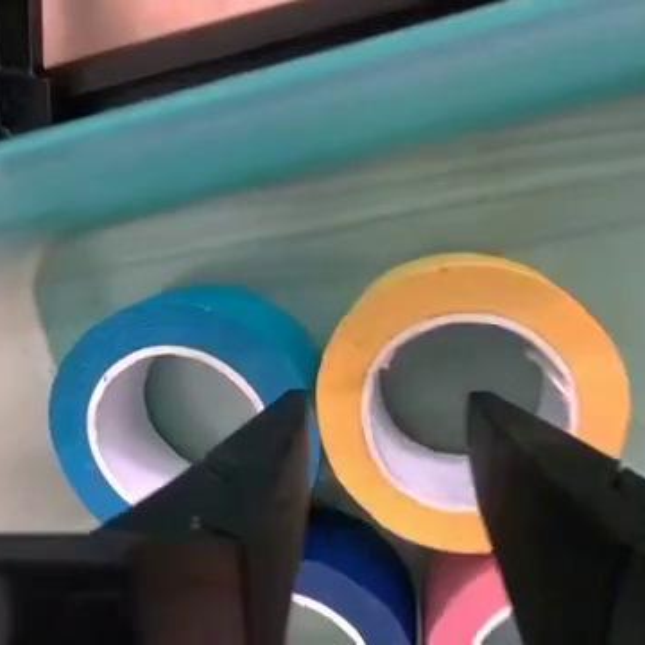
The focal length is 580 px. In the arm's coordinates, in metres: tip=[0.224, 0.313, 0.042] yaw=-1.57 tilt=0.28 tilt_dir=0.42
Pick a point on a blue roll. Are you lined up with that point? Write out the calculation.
Blue roll: at (355, 584)
Spot straight below the gripper: (394, 396)
Gap right in the image ~ -0.007 m
Gap up in the image ~ -0.039 m
Image right, in the arm's axes = (cos(yaw), sin(yaw)) = (cos(-1.57), sin(-1.57)) = (0.001, -1.000)
Image up, in the arm's axes = (-sin(yaw), cos(yaw)) = (1.000, 0.001)
Move = gap right * image right + gap up * image up = -0.007 * (0.001, -1.000) + (-0.039) * (1.000, 0.001) = (-0.039, 0.007) m
Goal = tip + move = (0.224, 0.313) + (-0.039, 0.007) = (0.185, 0.320) m
Distance to move = sqrt((-0.039)**2 + 0.007**2) = 0.040 m
Lined up (within 0.02 m)? 0.040 >= 0.02, so no
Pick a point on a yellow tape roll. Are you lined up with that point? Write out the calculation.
Yellow tape roll: at (407, 481)
Spot straight below the gripper: (394, 396)
Gap right in the image ~ 0.003 m
Gap up in the image ~ -0.014 m
Image right, in the arm's axes = (cos(yaw), sin(yaw)) = (cos(-1.57), sin(-1.57)) = (0.001, -1.000)
Image up, in the arm's axes = (-sin(yaw), cos(yaw)) = (1.000, 0.001)
Move = gap right * image right + gap up * image up = 0.003 * (0.001, -1.000) + (-0.014) * (1.000, 0.001) = (-0.014, -0.003) m
Goal = tip + move = (0.224, 0.313) + (-0.014, -0.003) = (0.210, 0.310) m
Distance to move = sqrt((-0.014)**2 + (-0.003)**2) = 0.014 m
Lined up (within 0.02 m)? 0.014 < 0.02, so yes
